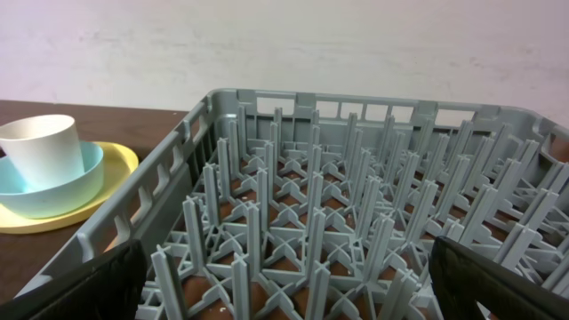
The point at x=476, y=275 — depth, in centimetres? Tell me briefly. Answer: Roughly 7.3 centimeters.
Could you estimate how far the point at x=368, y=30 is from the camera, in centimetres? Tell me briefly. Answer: It's about 52.2 centimeters away.
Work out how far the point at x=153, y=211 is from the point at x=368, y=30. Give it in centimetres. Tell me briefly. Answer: 46.9 centimeters or so.
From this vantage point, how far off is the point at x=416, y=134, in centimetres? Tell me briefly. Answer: Roughly 44.1 centimeters from the viewpoint.
